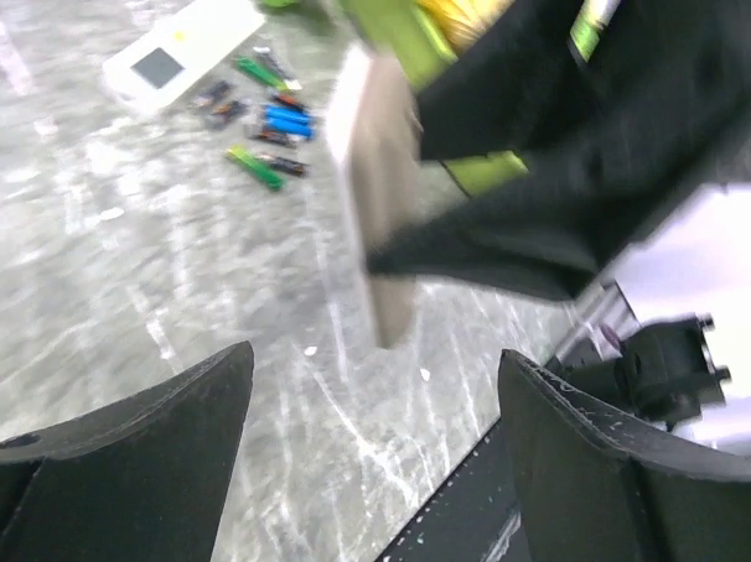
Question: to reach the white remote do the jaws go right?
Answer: No.

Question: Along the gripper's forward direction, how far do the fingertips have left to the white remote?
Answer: 0.255 metres from the fingertips.

